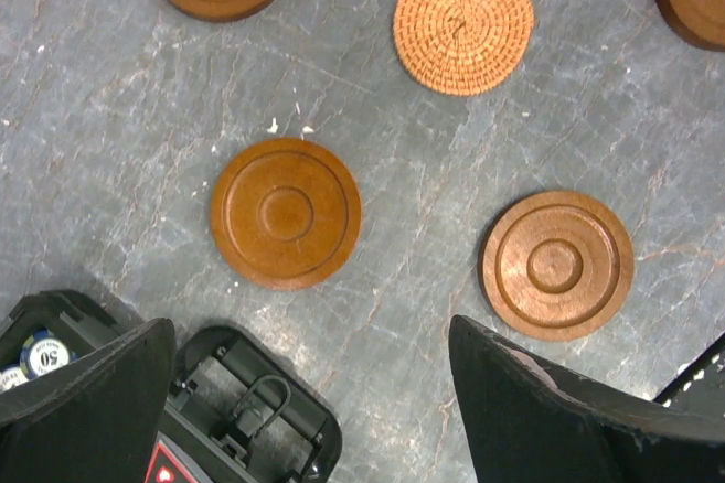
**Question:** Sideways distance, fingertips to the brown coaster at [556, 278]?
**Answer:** right by 18.0 centimeters

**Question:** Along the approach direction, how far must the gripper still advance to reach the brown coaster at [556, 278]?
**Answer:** 13.3 centimeters

